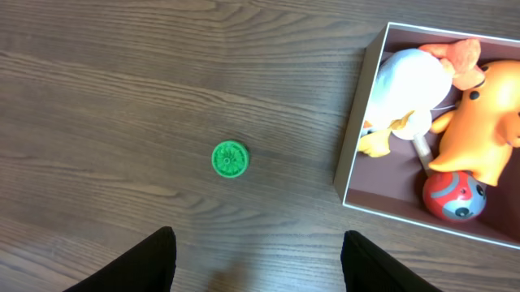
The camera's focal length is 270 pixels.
<question>Before the grasp: does the green disc fit within a 0.03 m grip aperture? Yes or no?</question>
<answer>no</answer>
<question>From where this photo was taken, how far away is the orange dinosaur toy at x=481, y=126? A rough figure will do.</question>
<answer>approx. 0.28 m</answer>
